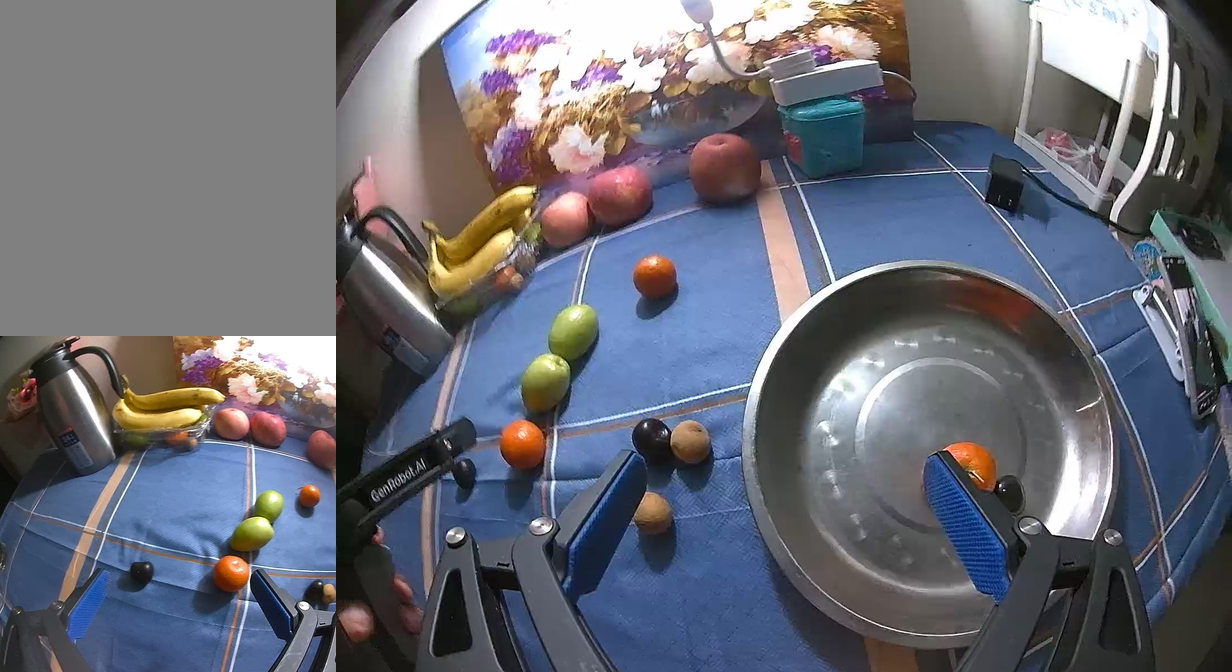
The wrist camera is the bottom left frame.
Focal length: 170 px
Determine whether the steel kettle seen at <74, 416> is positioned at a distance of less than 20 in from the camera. yes
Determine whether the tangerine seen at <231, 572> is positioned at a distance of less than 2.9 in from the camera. no
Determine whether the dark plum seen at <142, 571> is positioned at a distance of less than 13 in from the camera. yes
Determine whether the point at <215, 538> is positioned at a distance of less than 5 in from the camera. no
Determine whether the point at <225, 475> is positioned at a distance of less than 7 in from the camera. no
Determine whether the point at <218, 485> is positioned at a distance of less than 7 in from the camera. no
